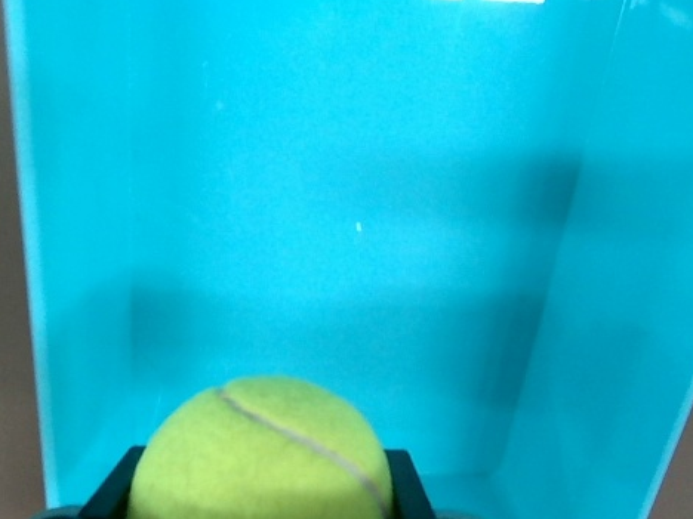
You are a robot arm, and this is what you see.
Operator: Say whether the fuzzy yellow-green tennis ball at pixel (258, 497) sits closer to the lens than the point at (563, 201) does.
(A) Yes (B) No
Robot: A
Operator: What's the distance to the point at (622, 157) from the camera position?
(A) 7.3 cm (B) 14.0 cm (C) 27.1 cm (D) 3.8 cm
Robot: C
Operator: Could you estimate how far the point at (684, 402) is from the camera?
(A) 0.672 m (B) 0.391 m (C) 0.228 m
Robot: C
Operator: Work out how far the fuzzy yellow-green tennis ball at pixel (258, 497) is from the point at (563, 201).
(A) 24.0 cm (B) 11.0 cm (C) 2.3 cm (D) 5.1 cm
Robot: A
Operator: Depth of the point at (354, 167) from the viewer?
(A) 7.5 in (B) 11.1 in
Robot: B
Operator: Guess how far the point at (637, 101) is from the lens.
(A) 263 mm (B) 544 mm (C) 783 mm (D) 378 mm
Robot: A
